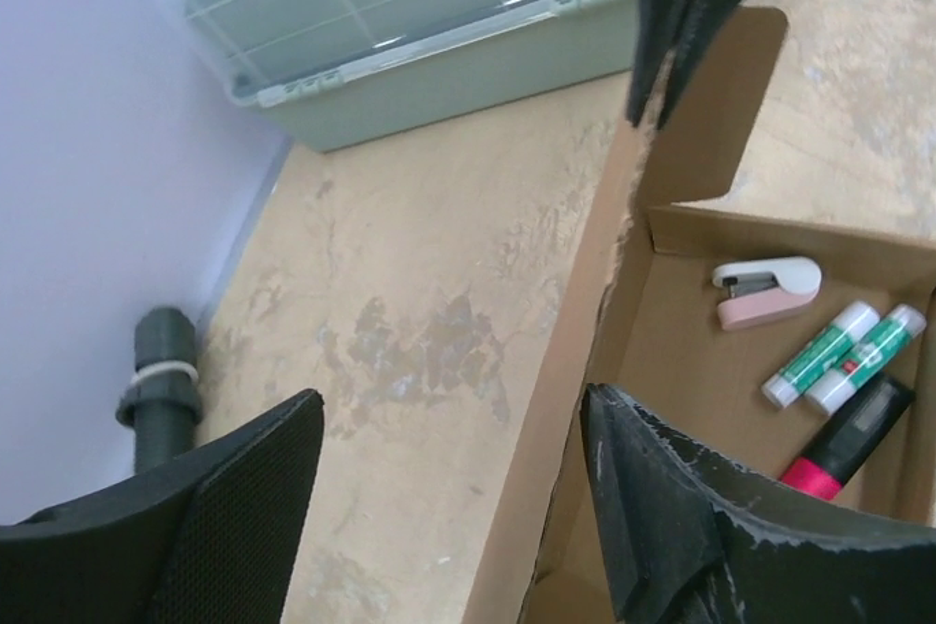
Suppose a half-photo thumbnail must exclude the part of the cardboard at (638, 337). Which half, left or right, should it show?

Left.

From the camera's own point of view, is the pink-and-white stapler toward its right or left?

Right.

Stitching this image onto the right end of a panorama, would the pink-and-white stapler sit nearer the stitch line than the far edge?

No.

